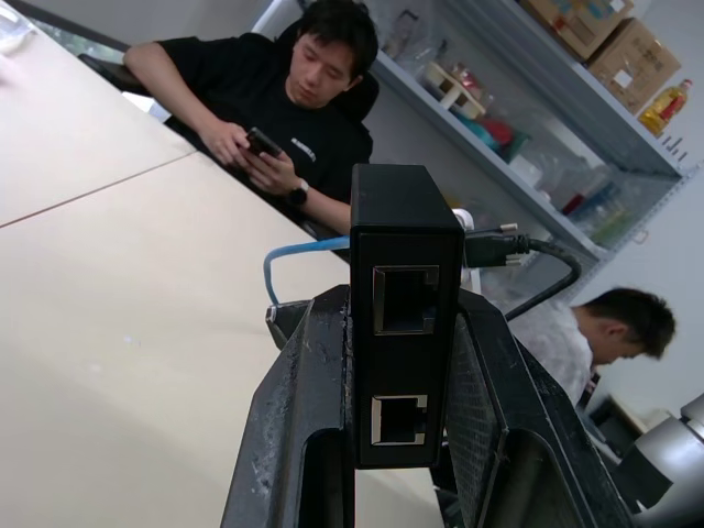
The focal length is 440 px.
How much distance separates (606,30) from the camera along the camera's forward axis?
4.520 feet

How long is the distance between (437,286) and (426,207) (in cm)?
1.7

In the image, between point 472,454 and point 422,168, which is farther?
point 422,168

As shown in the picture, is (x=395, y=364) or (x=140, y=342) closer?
(x=395, y=364)

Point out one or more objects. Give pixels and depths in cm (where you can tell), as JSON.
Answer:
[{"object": "box", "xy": [404, 286], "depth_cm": 8.0}, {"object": "cable", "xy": [295, 250]}]

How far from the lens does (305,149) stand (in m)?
1.055

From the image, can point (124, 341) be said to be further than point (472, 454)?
Yes

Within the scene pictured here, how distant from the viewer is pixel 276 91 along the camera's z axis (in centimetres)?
104.2

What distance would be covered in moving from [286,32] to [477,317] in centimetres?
115.6

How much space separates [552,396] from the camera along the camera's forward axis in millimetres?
65

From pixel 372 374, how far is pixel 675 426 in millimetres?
351

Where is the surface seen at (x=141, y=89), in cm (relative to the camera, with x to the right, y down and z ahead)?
(-43.7, -36.7, 88.9)

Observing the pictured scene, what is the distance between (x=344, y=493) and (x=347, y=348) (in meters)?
0.022

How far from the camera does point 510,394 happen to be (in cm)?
6.4

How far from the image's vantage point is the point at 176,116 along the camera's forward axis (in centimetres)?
89.2

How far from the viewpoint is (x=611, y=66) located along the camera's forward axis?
4.809 ft

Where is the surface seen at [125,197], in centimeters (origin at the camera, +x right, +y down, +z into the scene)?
(-21.3, -6.5, 40.4)

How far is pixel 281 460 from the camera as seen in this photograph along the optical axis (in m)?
0.058
